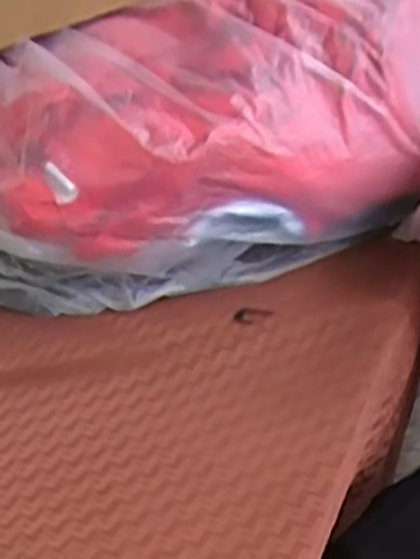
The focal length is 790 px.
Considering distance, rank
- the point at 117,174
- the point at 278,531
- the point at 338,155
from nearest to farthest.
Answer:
the point at 278,531
the point at 117,174
the point at 338,155

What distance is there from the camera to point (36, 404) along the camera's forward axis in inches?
27.62

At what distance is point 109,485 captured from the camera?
24.42 inches

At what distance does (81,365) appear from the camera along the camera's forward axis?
2.375 ft

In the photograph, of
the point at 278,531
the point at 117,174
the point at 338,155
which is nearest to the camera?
the point at 278,531

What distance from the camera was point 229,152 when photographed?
668 mm

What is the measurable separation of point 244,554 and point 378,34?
1.529ft

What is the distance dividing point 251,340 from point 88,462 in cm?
19.5

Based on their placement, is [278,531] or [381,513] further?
[381,513]

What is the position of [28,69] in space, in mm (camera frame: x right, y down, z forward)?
(-158, -181, 703)

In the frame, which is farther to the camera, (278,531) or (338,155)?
(338,155)

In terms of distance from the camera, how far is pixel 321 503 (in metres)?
0.59

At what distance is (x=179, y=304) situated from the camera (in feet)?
2.47

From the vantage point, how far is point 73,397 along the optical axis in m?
0.70

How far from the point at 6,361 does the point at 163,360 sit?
14.8 centimetres

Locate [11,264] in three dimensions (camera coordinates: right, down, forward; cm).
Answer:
(-19.2, -1.5, 76.1)

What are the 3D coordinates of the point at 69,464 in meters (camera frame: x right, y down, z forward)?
(-0.118, 0.155, 0.642)

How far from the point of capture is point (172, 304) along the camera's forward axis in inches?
29.63

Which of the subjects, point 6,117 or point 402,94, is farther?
point 402,94

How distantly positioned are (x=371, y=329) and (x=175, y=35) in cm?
31.3

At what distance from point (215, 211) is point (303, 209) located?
0.10 metres

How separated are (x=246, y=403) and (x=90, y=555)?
0.20 metres

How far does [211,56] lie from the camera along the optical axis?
0.70 meters
